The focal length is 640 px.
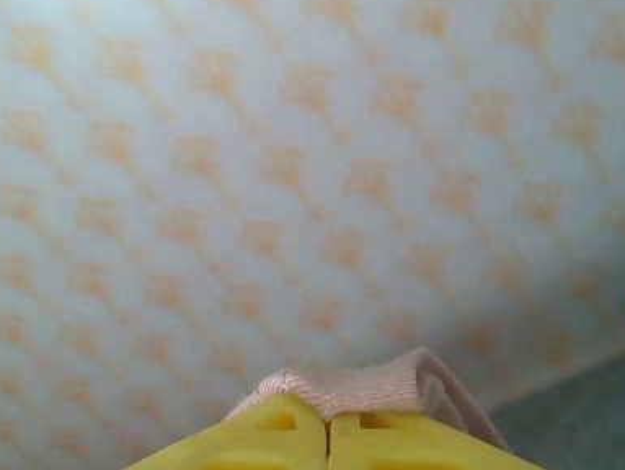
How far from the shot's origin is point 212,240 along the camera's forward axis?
29.12 inches

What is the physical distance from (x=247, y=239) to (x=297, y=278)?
0.08m

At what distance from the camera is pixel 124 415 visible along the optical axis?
2.918 ft

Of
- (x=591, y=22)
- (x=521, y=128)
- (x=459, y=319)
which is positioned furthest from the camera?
(x=459, y=319)

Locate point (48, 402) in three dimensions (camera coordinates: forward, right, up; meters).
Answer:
(0.888, -0.355, -0.223)

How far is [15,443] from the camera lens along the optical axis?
0.93 metres

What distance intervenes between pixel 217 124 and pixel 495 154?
0.29 m

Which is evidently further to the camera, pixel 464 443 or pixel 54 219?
pixel 54 219

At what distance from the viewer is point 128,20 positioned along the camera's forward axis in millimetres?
616

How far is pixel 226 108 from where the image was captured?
0.66 m

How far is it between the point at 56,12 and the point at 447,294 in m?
0.52

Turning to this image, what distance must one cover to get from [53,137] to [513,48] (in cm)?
48.9

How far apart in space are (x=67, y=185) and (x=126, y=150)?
0.278 feet

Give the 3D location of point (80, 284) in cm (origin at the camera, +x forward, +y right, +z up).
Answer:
(78.5, -27.9, -5.9)

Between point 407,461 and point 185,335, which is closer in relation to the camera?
point 407,461

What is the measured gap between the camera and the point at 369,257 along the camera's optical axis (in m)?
0.73

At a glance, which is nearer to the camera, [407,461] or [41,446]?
[407,461]

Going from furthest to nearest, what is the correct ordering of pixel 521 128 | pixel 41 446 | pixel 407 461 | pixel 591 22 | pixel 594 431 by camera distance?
pixel 41 446, pixel 594 431, pixel 521 128, pixel 591 22, pixel 407 461

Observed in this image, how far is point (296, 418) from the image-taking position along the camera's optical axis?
0.08m

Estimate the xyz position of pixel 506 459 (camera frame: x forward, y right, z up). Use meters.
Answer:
(0.071, 0.021, -0.025)

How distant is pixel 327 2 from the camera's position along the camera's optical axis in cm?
59.4

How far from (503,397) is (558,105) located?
37.9cm

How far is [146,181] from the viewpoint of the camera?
2.320ft
